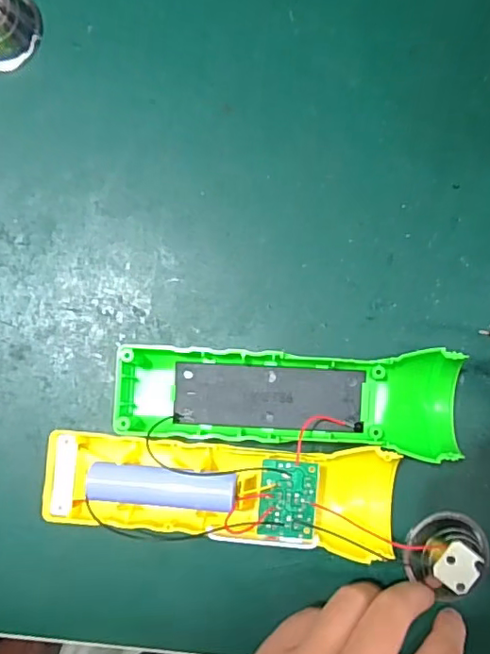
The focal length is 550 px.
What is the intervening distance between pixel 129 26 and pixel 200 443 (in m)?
0.21

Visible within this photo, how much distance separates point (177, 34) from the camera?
11.87 inches

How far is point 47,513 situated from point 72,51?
22.8cm

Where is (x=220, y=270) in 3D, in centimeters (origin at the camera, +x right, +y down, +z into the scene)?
(-1.1, -2.7, 28.8)

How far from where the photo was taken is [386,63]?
0.30 meters

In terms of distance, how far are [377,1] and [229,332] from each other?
0.616 ft

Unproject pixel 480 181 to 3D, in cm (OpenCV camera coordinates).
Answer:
(12.4, -7.4, 28.8)

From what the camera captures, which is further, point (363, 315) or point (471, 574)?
point (363, 315)

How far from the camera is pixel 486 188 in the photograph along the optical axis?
0.29 meters

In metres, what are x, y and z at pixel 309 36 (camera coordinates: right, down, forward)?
(0.035, -0.147, 0.302)

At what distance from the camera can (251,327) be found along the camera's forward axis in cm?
28.3

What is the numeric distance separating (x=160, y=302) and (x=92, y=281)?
1.36 inches

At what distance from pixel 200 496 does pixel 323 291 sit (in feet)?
0.40

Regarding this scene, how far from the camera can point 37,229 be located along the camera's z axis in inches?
11.53

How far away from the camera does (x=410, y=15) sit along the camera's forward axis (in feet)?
0.98

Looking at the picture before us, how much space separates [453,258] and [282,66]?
0.431ft

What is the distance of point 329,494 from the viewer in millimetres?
260

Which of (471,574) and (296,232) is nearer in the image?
(471,574)

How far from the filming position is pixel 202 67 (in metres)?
0.30

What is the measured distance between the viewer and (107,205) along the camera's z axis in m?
0.29
